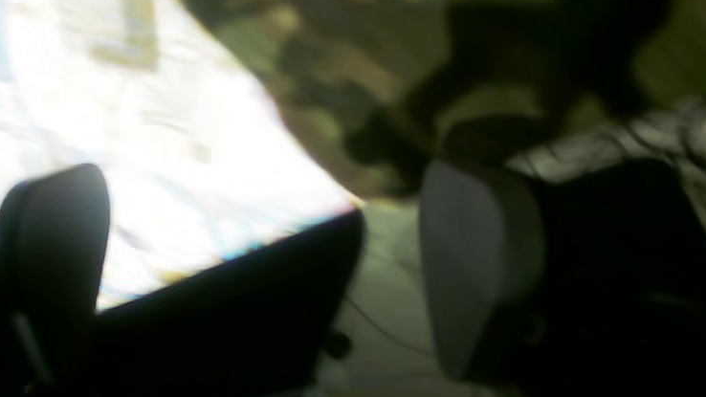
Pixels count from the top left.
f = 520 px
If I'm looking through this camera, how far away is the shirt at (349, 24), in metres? I'd say 0.147 metres.
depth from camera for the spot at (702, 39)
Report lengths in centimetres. About 13.2 centimetres from the camera.
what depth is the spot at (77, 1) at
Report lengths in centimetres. Estimated at 16.3 centimetres.
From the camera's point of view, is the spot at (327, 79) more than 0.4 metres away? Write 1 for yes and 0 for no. 0
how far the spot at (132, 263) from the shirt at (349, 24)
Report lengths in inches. roughly 5.7 inches
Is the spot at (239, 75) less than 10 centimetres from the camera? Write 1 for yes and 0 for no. 0
